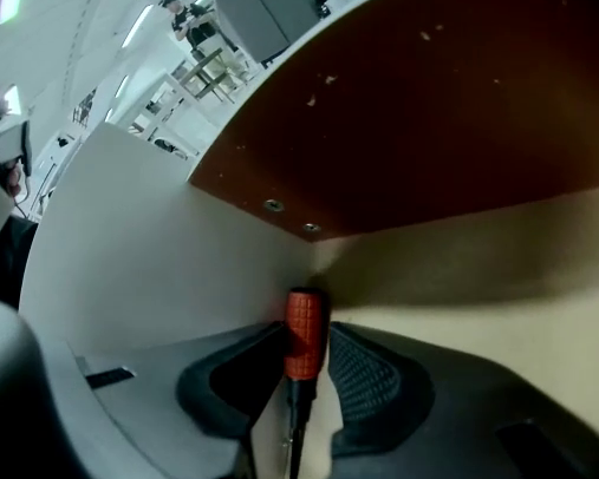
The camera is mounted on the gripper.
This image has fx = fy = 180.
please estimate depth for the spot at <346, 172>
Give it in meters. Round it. 0.06 meters
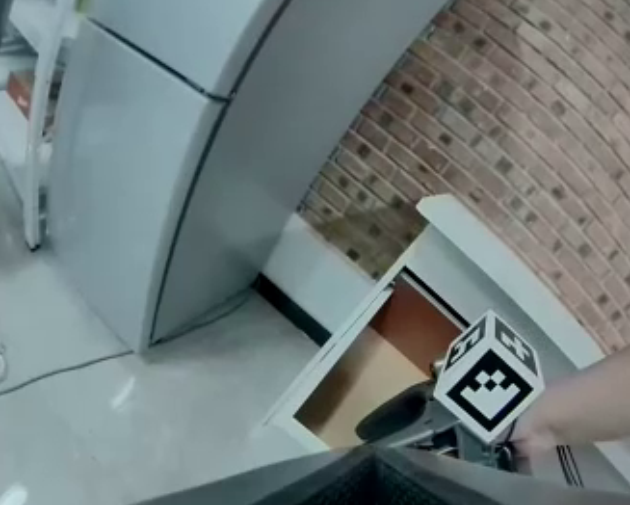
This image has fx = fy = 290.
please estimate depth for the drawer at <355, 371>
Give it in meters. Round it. 0.42 meters
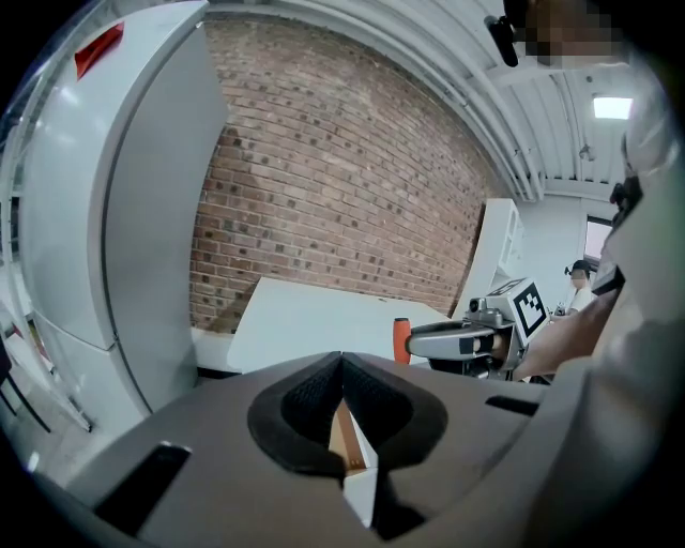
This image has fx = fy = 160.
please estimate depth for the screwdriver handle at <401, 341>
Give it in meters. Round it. 0.19 meters
